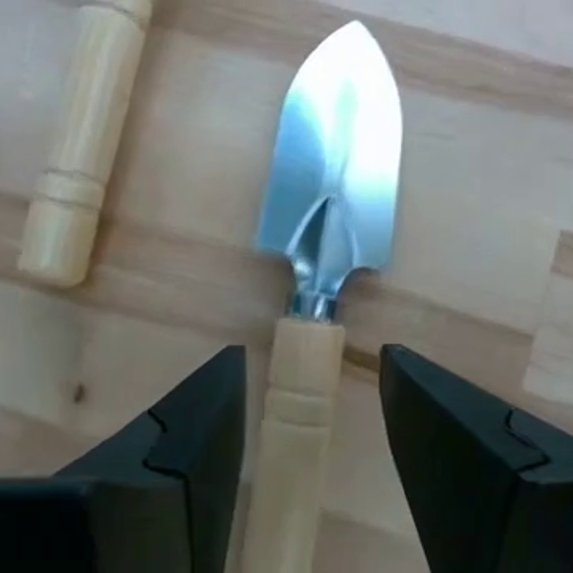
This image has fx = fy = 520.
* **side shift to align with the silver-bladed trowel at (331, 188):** right: 0.4 centimeters
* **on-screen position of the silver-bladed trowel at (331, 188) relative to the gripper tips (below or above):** above
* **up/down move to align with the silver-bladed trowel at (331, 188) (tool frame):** up: 3.1 centimeters
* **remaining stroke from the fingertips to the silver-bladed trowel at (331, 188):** 3.6 centimeters
